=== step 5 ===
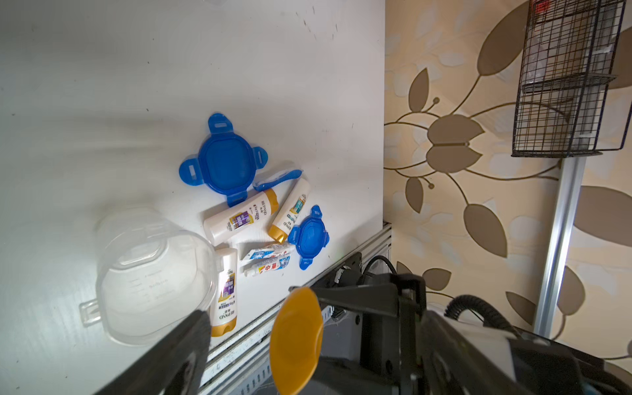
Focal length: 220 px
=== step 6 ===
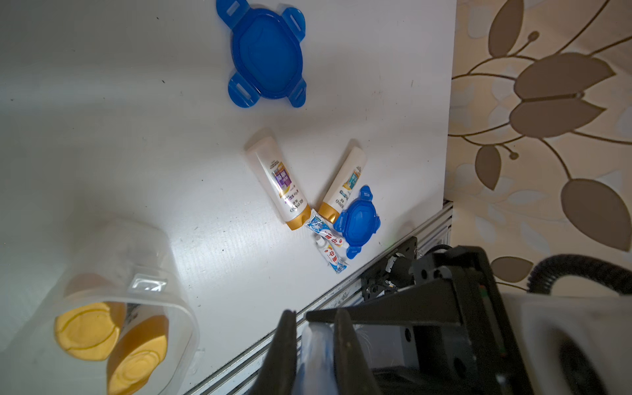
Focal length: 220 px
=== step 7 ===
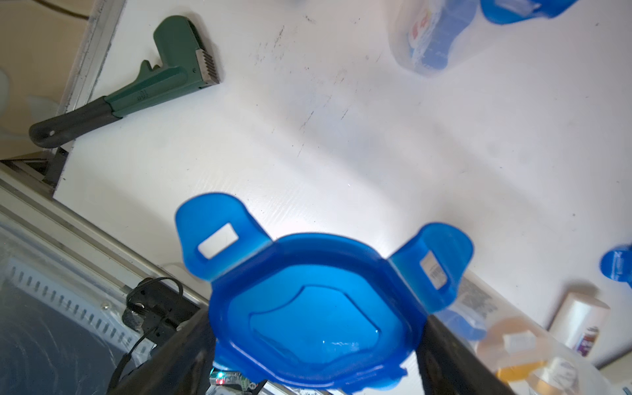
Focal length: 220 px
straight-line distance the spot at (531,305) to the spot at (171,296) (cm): 43
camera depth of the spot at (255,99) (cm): 23
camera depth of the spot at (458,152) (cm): 23
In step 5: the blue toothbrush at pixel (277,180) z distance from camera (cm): 38
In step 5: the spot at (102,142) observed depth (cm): 23
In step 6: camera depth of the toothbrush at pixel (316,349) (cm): 7
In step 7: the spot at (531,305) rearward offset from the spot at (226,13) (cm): 4
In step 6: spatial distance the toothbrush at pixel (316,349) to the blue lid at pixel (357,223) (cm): 34
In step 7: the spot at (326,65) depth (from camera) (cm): 22
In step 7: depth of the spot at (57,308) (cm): 29
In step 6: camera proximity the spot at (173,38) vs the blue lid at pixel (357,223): spot at (173,38)
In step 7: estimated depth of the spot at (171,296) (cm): 27
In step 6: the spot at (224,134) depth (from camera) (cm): 25
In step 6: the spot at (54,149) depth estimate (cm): 17
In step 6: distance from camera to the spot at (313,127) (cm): 31
